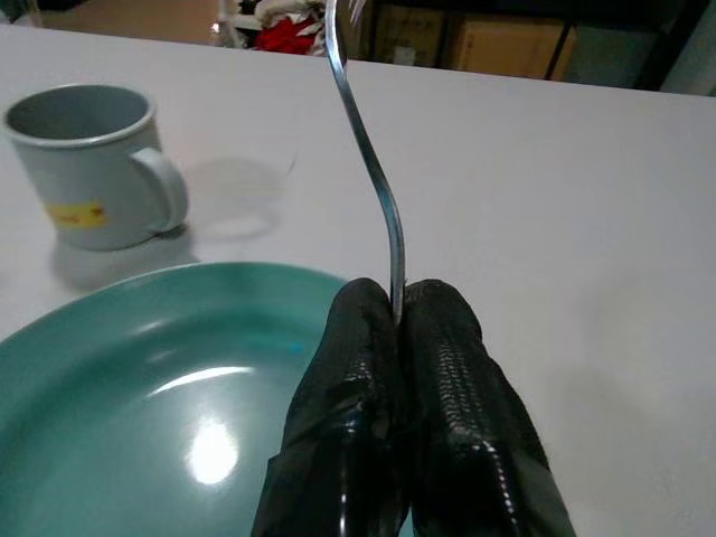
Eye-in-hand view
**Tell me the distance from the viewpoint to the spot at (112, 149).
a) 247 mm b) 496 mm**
a

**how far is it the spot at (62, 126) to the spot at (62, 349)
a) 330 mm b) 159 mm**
b

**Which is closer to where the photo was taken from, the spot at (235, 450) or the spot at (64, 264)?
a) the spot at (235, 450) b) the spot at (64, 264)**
a

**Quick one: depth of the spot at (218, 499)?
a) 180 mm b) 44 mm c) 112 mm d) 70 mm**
a

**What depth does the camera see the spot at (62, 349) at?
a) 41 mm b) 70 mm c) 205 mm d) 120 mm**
c

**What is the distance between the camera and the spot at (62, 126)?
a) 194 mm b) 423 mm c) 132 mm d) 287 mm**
d

